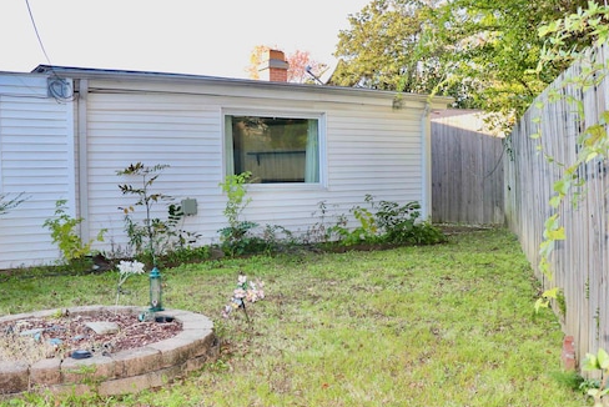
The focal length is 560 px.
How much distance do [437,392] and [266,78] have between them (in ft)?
28.5

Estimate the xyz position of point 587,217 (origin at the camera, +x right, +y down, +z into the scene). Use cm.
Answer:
(147, 7, 290)

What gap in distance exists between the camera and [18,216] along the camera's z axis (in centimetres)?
738

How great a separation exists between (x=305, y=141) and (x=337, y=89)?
1.03 m

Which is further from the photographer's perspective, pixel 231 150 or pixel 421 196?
pixel 421 196

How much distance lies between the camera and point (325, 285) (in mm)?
6033

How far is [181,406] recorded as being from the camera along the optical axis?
118 inches

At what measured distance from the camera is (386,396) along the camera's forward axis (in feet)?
9.86

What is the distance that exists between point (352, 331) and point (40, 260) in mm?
5084

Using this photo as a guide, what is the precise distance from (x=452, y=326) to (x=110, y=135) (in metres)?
5.66

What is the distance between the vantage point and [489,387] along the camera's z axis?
9.98 feet

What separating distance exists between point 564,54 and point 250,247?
6.53 m

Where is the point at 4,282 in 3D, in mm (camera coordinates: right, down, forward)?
(-3456, 913, 6533)

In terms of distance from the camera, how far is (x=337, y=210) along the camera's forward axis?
9639mm

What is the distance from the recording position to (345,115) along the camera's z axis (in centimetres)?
970

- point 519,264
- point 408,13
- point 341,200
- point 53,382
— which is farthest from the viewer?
point 408,13

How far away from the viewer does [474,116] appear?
484 inches

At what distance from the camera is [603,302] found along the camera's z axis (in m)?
2.56

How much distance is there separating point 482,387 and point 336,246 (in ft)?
19.6

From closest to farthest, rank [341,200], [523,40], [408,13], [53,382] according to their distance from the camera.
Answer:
[53,382]
[523,40]
[341,200]
[408,13]

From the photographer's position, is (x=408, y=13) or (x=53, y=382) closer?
(x=53, y=382)

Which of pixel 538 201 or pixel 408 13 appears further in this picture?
pixel 408 13

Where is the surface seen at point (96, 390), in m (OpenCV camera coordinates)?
(-1.15, 1.04, 3.14)
